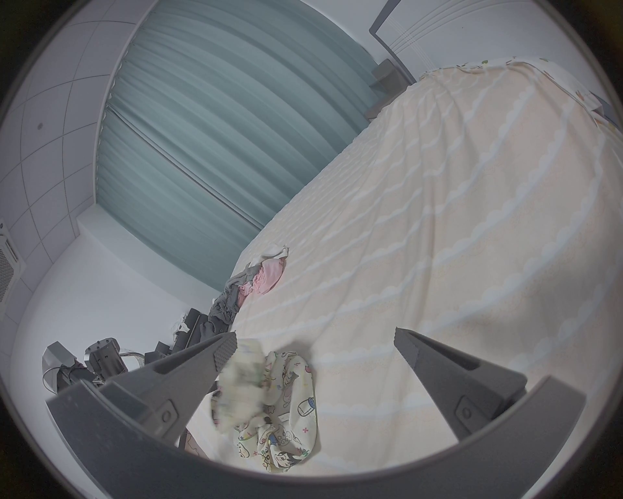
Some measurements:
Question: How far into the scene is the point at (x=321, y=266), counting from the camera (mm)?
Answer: roughly 411 millimeters

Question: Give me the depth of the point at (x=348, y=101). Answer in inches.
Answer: roughly 40.1 inches

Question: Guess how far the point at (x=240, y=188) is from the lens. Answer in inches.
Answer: roughly 56.8 inches

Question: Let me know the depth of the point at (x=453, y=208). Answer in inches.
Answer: roughly 7.6 inches

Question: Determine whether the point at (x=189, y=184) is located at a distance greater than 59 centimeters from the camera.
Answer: yes

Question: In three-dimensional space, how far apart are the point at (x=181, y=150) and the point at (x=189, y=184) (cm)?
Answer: roughly 34.0 centimeters

